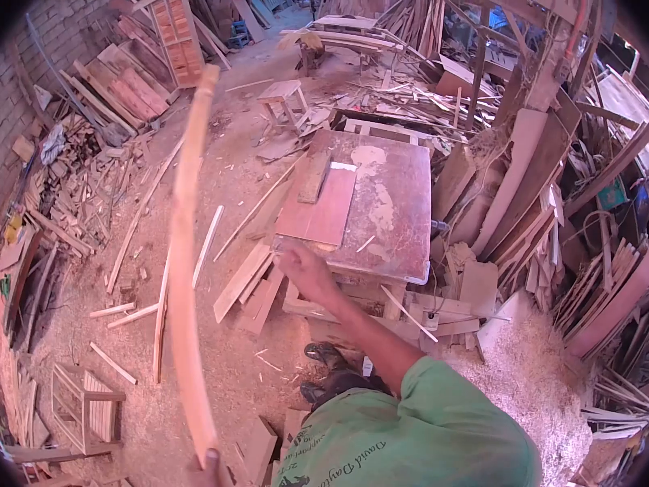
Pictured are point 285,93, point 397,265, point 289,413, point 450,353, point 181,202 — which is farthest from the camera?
point 285,93

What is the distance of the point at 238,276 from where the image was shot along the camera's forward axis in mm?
1504

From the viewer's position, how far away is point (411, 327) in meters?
0.832

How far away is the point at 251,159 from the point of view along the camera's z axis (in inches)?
81.42

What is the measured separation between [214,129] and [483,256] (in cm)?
273.2

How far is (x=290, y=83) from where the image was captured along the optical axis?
1.845 meters

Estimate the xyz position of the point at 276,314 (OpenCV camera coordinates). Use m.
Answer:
(-0.285, 0.418, 1.411)

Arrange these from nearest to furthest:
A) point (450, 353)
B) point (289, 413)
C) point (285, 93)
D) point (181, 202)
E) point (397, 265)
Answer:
point (181, 202) < point (397, 265) < point (289, 413) < point (450, 353) < point (285, 93)

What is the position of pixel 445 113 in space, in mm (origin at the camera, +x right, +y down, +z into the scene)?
(1243, -1340, 2083)

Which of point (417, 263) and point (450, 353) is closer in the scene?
point (417, 263)

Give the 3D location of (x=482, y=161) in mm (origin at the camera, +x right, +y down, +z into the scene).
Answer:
(816, -429, 1044)

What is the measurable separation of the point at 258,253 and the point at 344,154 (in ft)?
2.723

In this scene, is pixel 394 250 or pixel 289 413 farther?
pixel 289 413

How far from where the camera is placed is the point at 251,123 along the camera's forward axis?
91.97 inches

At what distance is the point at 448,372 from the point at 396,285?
1.801ft

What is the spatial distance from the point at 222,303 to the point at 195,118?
3.853 ft

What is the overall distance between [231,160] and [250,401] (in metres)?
1.963

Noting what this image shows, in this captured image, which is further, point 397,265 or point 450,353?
point 450,353

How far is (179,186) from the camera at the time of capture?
435 mm

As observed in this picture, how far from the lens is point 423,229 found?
87.3 cm

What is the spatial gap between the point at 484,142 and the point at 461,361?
1.280 m

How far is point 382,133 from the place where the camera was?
1.249 metres

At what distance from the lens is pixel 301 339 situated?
1.383 meters
